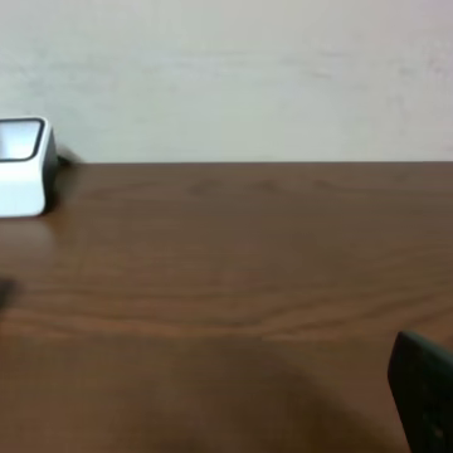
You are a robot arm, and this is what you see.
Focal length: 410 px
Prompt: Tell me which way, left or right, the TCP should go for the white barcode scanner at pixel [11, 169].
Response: Left.

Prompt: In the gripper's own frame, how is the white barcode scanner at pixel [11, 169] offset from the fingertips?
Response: Left: 0.188 m, down: 0.061 m, forward: 0.367 m.

